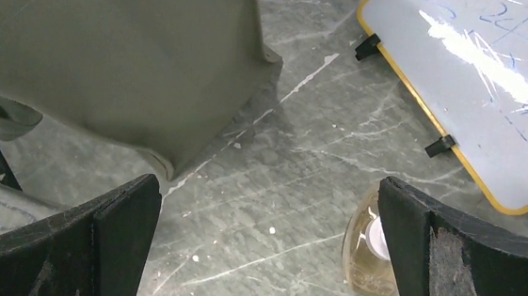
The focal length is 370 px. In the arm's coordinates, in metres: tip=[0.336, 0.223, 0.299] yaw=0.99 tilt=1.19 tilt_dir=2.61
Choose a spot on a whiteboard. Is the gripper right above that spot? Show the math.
Whiteboard: at (473, 20)
Going straight down, the gripper lands at: (311, 227)
Gap right in the picture ≈ 0.180 m
Gap up in the picture ≈ 0.208 m
Picture right, in the arm's axes = (cos(yaw), sin(yaw)) = (cos(0.99), sin(0.99)) = (0.549, 0.836)
Picture up, in the arm's axes = (-sin(yaw), cos(yaw)) = (-0.836, 0.549)
Move = gap right × picture right + gap up × picture up = 0.180 × (0.549, 0.836) + 0.208 × (-0.836, 0.549) = (-0.075, 0.265) m
Target = tip + move = (0.336, 0.223) + (-0.075, 0.265) = (0.261, 0.488) m
Length of the move = √((-0.075)² + 0.265²) = 0.275 m
Lined up (within 0.02 m)? 0.275 ≥ 0.02, so no
